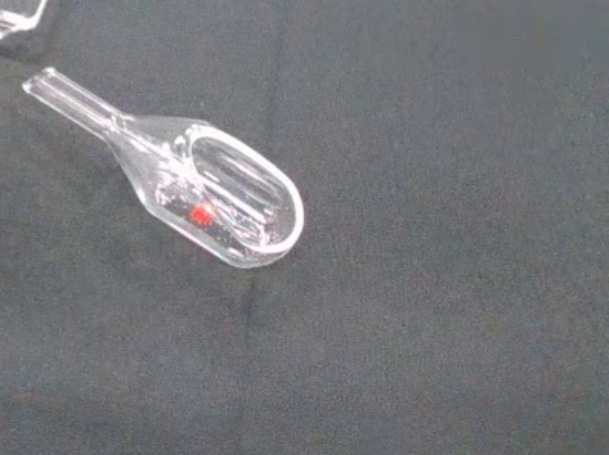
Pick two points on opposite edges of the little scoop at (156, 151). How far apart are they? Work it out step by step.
Real size: about 10.6 cm
Opposite edges: (39, 73), (295, 244)
Size in the image = sqrt((295 - 39)^2 + (244 - 73)^2) = 308 px
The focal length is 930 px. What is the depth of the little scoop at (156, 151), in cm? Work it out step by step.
Distance from the camera = focal length * real size / size in the image = 930 * 10.6 / 308 = 32.0 cm
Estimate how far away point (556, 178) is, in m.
0.380
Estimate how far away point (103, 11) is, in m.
0.363
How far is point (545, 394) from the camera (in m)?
0.319
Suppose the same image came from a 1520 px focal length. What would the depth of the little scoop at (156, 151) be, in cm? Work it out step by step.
Distance from the camera = focal length * real size / size in the image = 1520 * 10.6 / 308 = 52.3 cm
